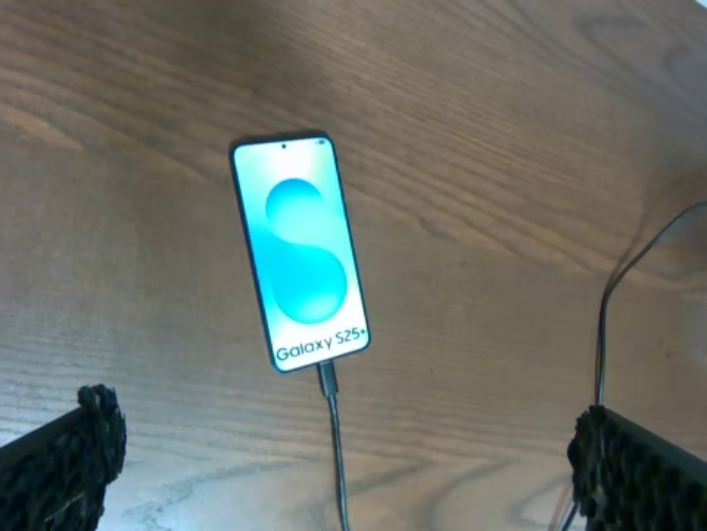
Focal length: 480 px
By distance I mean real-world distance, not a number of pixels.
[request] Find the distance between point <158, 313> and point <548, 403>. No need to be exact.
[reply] 35 cm
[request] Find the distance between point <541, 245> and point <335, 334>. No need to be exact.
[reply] 22 cm
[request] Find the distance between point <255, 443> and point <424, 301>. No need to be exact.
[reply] 17 cm
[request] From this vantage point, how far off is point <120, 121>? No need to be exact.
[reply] 29 cm
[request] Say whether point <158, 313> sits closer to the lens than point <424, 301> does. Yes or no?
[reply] yes
